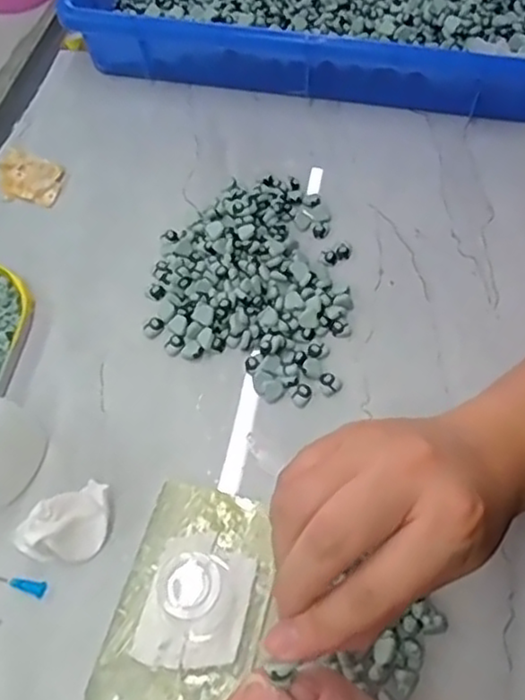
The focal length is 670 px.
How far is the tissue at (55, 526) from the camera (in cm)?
33.3
